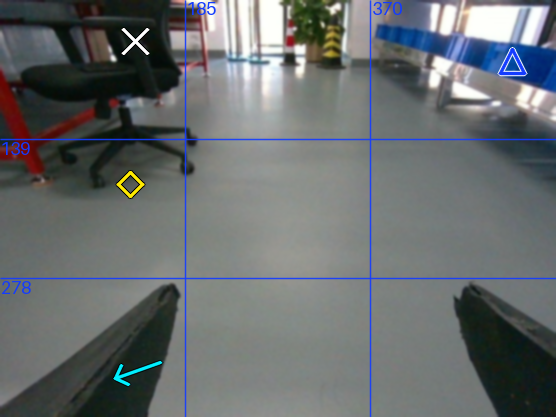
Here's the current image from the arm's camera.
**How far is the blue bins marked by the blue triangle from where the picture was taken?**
1.59m.

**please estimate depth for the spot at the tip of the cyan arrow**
0.07m.

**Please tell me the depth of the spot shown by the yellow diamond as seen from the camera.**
1.47m.

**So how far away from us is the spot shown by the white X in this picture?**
1.25m.

